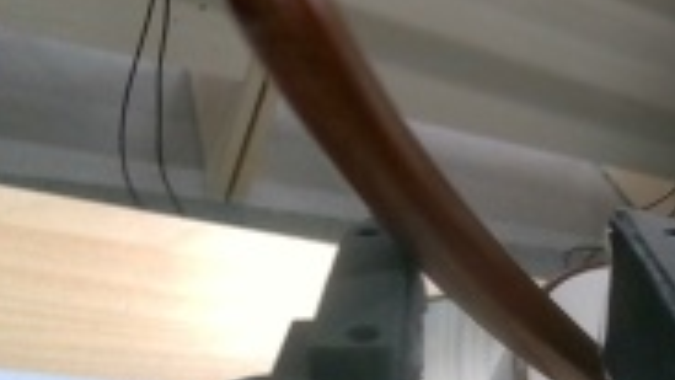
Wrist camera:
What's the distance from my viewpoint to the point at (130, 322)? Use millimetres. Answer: The camera is 240 millimetres from the point at (130, 322).
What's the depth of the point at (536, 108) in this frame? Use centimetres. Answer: Roughly 154.7 centimetres from the viewpoint.
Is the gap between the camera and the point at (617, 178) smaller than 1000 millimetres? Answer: No.
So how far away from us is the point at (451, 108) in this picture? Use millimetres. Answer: 1500 millimetres.
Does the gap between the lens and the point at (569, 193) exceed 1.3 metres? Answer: Yes.
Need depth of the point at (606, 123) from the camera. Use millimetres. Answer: Depth: 1616 millimetres.
